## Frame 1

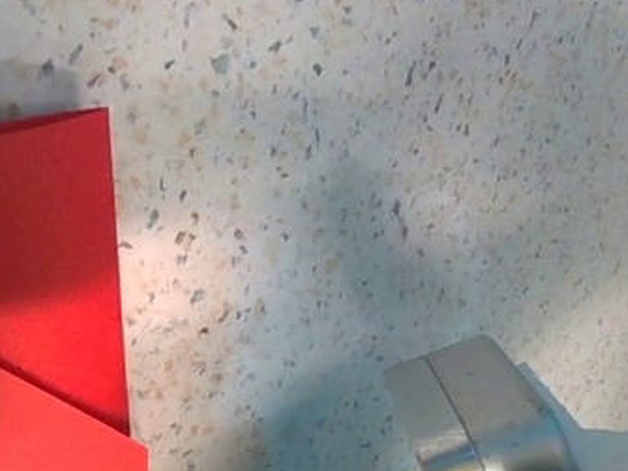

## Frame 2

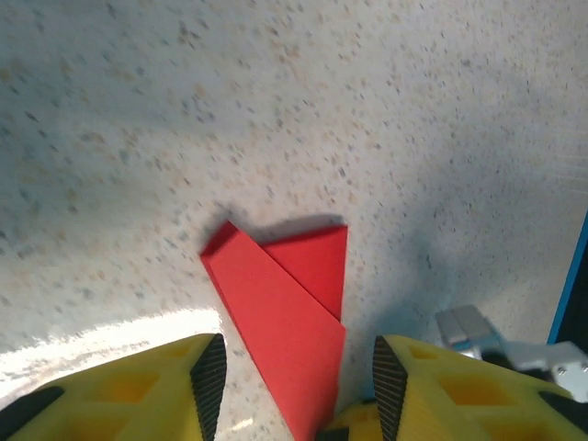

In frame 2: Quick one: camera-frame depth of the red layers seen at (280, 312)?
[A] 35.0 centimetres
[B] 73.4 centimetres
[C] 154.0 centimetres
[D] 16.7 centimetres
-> [D]
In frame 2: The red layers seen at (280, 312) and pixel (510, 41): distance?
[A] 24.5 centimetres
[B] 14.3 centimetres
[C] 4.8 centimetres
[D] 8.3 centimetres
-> [A]
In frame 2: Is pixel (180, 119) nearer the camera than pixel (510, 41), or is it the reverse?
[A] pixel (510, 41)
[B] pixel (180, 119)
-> [B]
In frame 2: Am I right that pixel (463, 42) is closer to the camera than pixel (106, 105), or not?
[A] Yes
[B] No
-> [B]
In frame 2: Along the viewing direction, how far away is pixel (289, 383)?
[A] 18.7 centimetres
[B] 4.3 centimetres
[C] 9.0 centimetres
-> [A]
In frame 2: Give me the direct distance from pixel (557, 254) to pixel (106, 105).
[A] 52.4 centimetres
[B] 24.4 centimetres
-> [A]
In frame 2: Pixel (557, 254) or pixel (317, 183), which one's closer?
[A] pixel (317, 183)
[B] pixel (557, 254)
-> [A]
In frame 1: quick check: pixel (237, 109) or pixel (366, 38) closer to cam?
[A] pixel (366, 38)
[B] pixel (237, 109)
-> [B]
